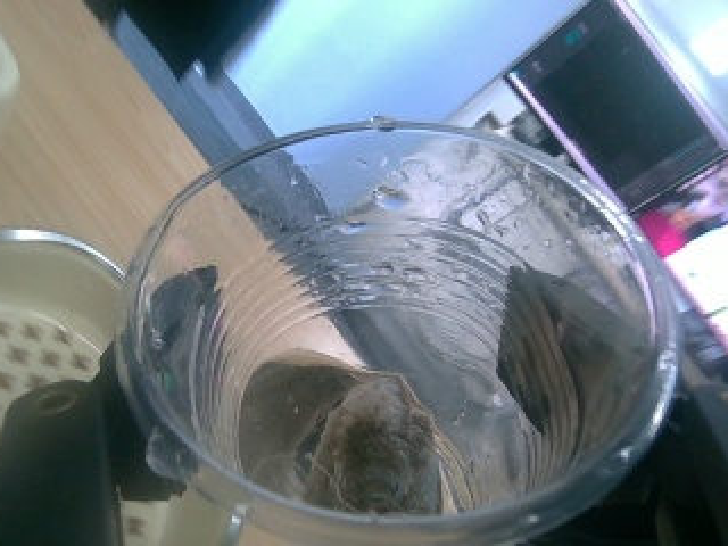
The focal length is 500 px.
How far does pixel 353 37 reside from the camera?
67.51 inches

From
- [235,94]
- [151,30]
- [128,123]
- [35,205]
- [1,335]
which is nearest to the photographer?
[1,335]

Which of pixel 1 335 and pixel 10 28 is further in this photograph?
pixel 10 28

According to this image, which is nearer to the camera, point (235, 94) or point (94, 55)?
point (94, 55)

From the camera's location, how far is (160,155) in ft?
1.478

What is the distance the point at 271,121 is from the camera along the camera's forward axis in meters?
1.905

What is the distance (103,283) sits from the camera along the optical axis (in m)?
0.191

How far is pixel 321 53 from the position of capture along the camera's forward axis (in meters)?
1.761

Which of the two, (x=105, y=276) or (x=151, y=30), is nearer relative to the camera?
(x=105, y=276)

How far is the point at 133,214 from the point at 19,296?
220 millimetres

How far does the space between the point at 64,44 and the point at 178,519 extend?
0.444 metres

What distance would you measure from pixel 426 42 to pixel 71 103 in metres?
1.489

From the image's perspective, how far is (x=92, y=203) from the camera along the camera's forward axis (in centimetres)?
36.1

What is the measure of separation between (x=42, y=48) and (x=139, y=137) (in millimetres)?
110

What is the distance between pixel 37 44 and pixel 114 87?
2.79 inches

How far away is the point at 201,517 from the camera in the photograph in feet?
0.681

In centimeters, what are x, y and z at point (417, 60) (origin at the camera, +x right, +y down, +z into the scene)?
(17.8, -72.2, 169.7)

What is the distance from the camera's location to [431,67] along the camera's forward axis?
1.694 metres

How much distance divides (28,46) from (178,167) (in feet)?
0.521

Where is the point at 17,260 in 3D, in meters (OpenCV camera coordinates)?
(-0.128, -0.005, 0.171)

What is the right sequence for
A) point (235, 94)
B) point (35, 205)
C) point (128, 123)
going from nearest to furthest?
point (35, 205), point (128, 123), point (235, 94)

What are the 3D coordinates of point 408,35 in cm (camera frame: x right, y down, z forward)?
(14.6, -79.9, 167.5)

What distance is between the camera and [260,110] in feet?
6.247
